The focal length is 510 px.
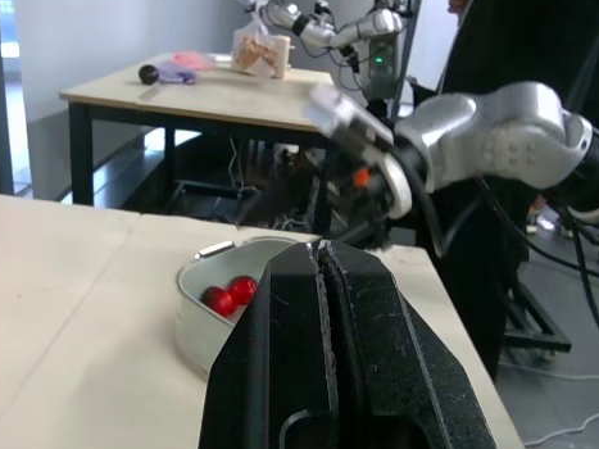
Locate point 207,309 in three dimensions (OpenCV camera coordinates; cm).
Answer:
(-6.8, 6.3, 37.6)

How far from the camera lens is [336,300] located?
0.074m

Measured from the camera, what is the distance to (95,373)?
0.400 metres

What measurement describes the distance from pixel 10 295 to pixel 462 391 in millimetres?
516

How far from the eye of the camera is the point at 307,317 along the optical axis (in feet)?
0.232

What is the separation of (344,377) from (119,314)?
0.450 meters

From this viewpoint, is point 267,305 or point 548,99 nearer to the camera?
point 267,305

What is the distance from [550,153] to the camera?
349 mm

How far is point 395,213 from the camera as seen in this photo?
0.345 metres

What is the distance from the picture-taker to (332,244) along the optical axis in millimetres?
90

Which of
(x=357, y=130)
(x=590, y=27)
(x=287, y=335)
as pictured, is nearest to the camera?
(x=287, y=335)

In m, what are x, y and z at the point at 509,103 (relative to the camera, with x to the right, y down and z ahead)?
(0.144, -0.083, 0.358)

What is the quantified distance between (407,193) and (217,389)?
291mm

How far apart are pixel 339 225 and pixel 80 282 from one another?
305 mm

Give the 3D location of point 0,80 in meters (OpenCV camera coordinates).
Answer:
(-0.633, -0.306, 1.046)

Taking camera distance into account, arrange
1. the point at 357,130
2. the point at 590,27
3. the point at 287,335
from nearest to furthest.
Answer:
the point at 287,335
the point at 357,130
the point at 590,27

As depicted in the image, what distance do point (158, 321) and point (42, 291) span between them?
0.128 m

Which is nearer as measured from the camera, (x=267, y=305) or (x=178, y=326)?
(x=267, y=305)

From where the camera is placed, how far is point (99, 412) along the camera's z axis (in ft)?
1.203

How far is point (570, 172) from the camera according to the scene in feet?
1.172

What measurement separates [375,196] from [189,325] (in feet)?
0.583

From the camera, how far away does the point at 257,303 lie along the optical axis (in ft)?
0.243

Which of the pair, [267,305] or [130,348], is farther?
[130,348]
